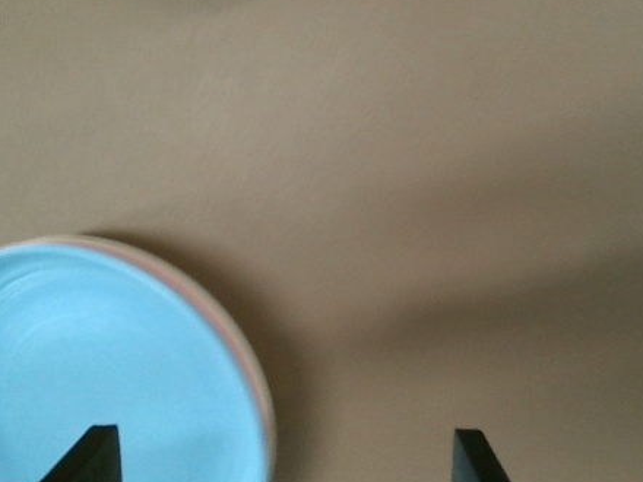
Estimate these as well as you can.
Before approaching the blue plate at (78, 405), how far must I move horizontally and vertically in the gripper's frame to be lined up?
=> 12.4 cm to the left and 4.7 cm down
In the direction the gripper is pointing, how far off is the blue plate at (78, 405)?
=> 13.7 cm
